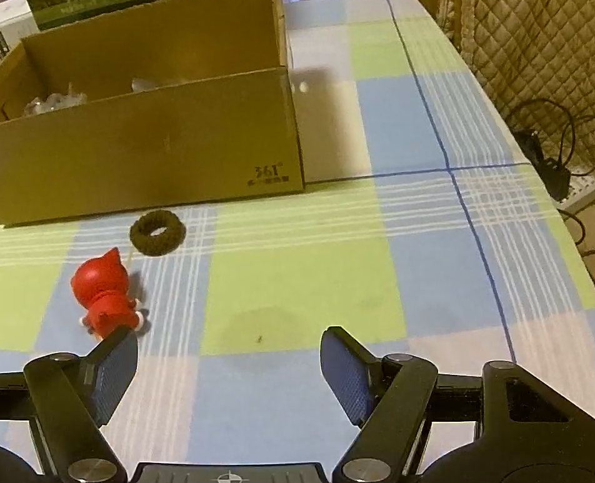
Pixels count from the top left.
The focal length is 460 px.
<question>Pixel (97, 85) from pixel (144, 447), distance?
[1] 114 mm
[2] 182 mm
[3] 289 mm
[4] 459 mm</question>
<answer>4</answer>
<question>Pixel (171, 197) from pixel (50, 217), distance?
[1] 90 mm
[2] 138 mm
[3] 58 mm</question>
<answer>2</answer>
<question>Pixel (421, 282) from pixel (591, 434), distance?
[1] 292 mm
[2] 879 mm
[3] 506 mm</question>
<answer>1</answer>
<question>Range to pixel (575, 290)?
[1] 323 mm
[2] 632 mm</question>
<answer>1</answer>
<question>Which one's nearer, pixel (50, 217) or pixel (97, 85)?
[1] pixel (97, 85)
[2] pixel (50, 217)</question>
<answer>2</answer>
